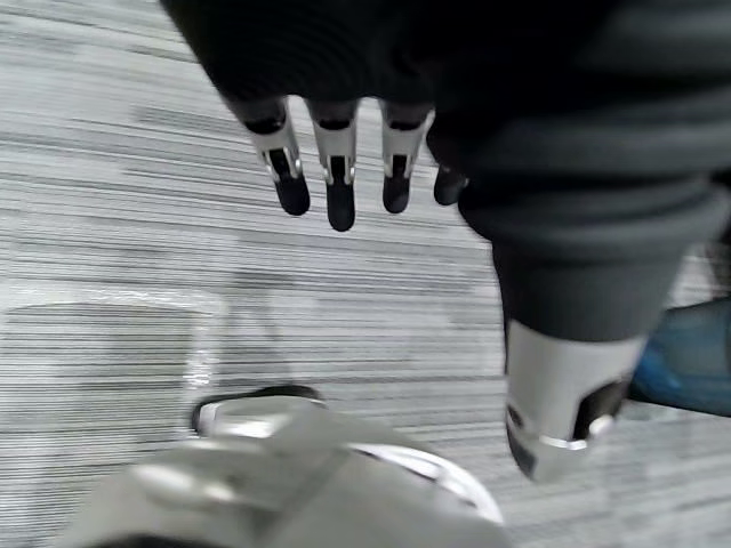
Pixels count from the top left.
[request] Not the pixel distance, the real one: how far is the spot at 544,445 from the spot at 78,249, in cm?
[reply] 62.4
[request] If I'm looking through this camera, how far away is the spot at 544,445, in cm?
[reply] 7.6
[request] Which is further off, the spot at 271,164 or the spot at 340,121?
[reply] spot at 271,164
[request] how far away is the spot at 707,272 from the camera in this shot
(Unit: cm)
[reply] 85.4
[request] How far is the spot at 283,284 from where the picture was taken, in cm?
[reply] 56.3
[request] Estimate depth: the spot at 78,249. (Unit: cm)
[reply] 49.0
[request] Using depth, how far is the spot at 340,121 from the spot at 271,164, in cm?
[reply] 4.1
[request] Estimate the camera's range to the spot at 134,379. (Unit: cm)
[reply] 48.6
